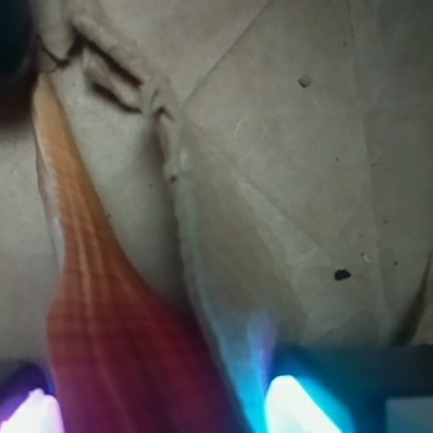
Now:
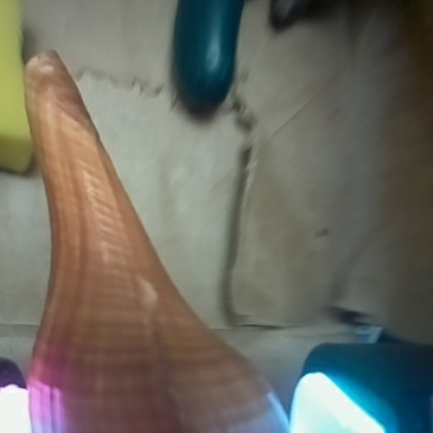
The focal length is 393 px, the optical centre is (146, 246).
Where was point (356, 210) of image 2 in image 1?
[405, 227]
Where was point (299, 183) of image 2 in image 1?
[275, 194]
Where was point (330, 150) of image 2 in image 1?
[331, 106]
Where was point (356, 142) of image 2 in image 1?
[383, 81]
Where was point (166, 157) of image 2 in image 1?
out of view
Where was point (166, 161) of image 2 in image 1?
out of view
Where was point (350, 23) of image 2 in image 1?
out of view
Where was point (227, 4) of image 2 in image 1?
out of view
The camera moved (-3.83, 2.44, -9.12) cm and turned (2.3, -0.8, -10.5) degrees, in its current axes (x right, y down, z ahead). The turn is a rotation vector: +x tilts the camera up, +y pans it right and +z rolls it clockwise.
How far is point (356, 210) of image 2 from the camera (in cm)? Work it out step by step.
In image 1: (405, 227)
Lens distortion: too large to triangulate
Depth by eye ≈ 16.6 cm
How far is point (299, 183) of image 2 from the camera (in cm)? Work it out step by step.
In image 1: (275, 194)
Lens distortion: small
Without the rotation = (275, 194) rotated by (-2.3, 0.8, 10.5) degrees = (287, 235)
Shift in y = 235 - 183 = 52 px
Pixels from centre = 235 - 246 = -11 px
Depth = (focal length * move down - pixels from centre * move ahead) / shift = (393 * 2.44 - (-11) * (-9.12)) / 52 = (958.92 - 100.32) / 52 = 858.6 / 52 = 16.5 cm
